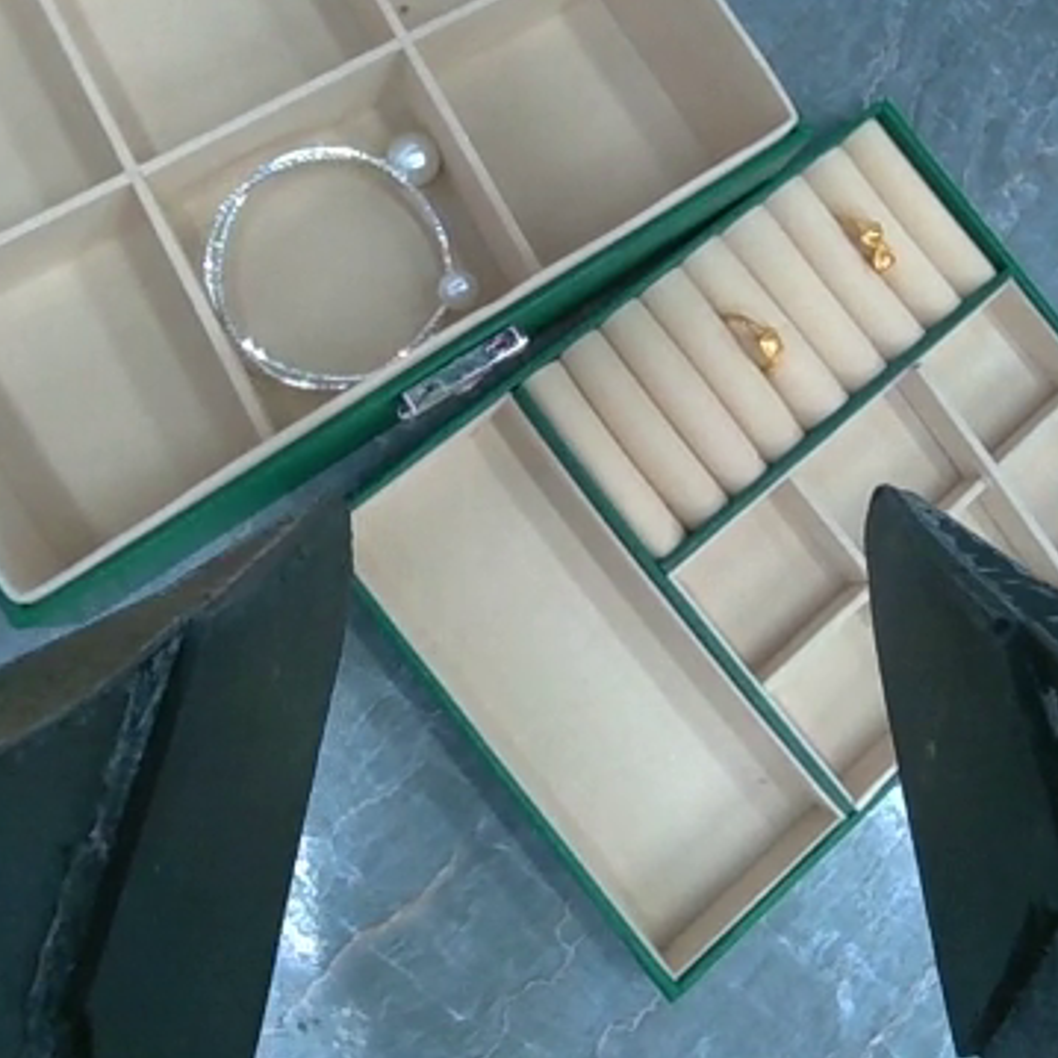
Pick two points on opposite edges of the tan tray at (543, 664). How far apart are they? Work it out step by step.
Real size ≈ 21.1 cm
Opposite edges: (500, 762), (1050, 318)
Size in the image = √((1050 - 500)² + (762 - 318)²) = 707 px
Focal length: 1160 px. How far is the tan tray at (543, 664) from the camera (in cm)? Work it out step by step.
Distance from the camera = focal length × real size / size in the image = 1160 × 21.1 / 707 = 34.6 cm
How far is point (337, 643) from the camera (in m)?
0.143
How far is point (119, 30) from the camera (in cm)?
33.2
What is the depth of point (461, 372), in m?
0.279
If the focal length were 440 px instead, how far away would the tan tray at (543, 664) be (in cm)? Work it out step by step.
Distance from the camera = focal length × real size / size in the image = 440 × 21.1 / 707 = 13.1 cm
